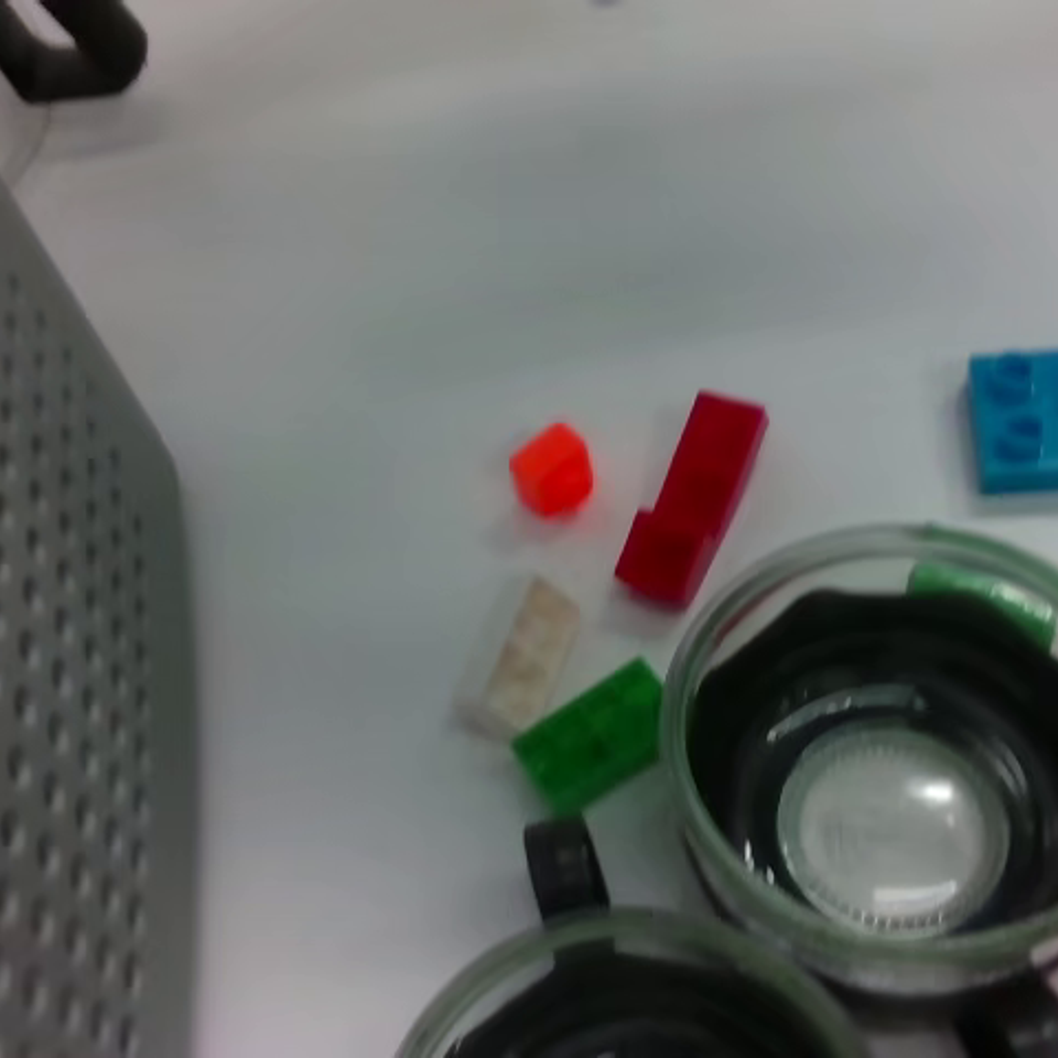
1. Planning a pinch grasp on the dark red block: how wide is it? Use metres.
~0.017 m
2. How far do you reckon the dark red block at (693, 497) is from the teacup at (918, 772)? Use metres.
~0.073 m
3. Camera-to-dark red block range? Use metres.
~0.288 m
